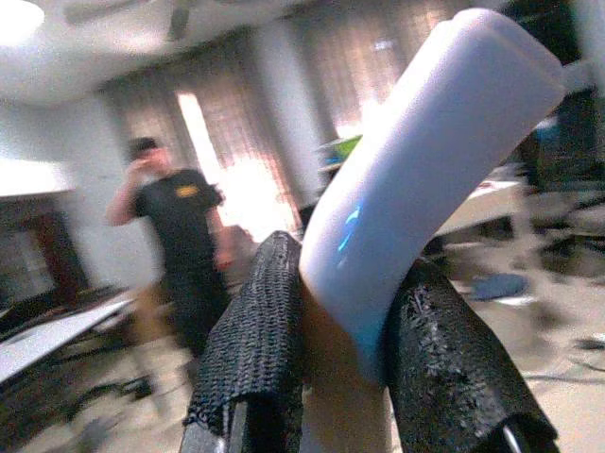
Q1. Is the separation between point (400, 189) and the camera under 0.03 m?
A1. no

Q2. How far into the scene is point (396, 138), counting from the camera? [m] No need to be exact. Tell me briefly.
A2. Looking through the camera, point (396, 138) is about 0.07 m away.

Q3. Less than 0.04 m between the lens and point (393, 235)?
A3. no

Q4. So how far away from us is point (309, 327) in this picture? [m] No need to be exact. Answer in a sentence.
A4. From where the picture was taken, point (309, 327) is about 0.08 m away.

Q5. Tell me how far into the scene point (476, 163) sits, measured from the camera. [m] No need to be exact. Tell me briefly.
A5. The picture puts point (476, 163) at a depth of 0.07 m.

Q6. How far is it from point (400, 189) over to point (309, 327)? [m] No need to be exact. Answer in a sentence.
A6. Measured in 3D, the distance from point (400, 189) to point (309, 327) is 0.03 m.

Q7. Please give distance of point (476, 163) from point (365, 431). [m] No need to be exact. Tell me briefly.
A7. Straight-line distance, point (476, 163) to point (365, 431): 0.06 m.

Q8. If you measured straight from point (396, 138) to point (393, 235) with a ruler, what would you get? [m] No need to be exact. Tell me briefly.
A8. As the crow flies, point (396, 138) to point (393, 235) is 0.02 m.

